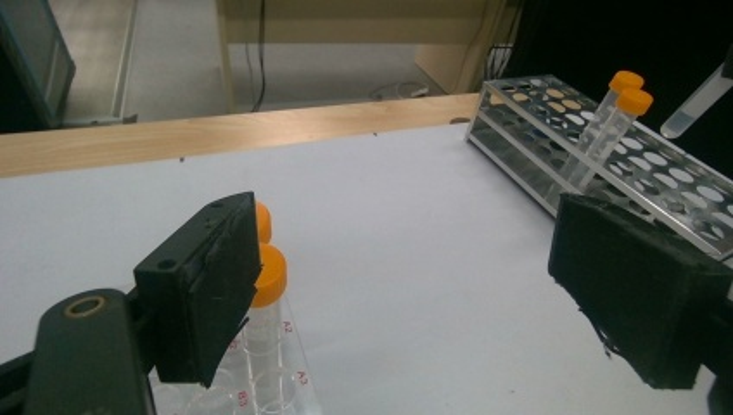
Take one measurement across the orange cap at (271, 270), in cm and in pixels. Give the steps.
Real size ≈ 2.0 cm
Endpoints: (267, 305), (275, 247)
Size in pixels = √((275 - 267)² + (305 - 247)²) = 59 px
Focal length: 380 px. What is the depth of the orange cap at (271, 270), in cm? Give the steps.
Distance = focal length · real size / size in pixels = 380 · 2.0 / 59 = 12.9 cm
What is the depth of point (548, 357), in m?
0.252
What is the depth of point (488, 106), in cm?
40.1
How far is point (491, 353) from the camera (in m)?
0.248
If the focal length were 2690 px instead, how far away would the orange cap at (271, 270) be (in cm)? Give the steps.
Distance = focal length · real size / size in pixels = 2690 · 2.0 / 59 = 91.2 cm
